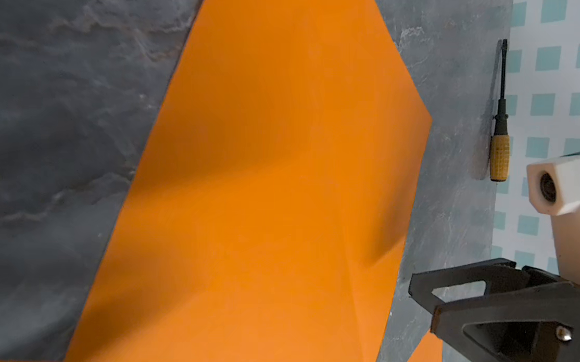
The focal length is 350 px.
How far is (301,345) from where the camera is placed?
0.541ft

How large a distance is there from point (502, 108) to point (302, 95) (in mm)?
379

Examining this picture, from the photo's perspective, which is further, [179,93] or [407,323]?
[407,323]

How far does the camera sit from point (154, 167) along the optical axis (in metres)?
0.107

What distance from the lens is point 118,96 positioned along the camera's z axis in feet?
0.323

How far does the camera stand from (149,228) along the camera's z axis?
0.107 m

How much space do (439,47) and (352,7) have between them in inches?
4.93

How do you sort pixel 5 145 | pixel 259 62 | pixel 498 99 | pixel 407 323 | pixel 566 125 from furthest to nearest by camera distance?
pixel 566 125, pixel 498 99, pixel 407 323, pixel 259 62, pixel 5 145

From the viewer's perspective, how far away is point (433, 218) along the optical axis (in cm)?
29.3

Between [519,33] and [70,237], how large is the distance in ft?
2.006

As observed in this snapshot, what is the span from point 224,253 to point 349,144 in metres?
0.088

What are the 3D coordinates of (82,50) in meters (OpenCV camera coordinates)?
(-0.048, -0.029, 0.092)

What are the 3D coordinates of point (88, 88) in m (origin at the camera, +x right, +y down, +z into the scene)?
(-0.048, -0.020, 0.093)

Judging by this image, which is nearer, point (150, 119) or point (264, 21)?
point (150, 119)

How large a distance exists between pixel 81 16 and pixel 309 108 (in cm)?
8.6

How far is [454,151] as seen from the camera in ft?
1.034

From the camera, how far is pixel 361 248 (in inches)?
7.89

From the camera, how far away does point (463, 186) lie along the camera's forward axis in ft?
1.163

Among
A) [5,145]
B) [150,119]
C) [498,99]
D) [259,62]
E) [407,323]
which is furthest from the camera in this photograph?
[498,99]

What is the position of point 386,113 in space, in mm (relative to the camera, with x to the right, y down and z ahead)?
(59, -38, 209)

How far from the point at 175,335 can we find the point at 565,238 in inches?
9.63

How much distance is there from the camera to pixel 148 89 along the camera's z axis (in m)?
0.104

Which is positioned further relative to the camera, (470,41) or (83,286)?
(470,41)
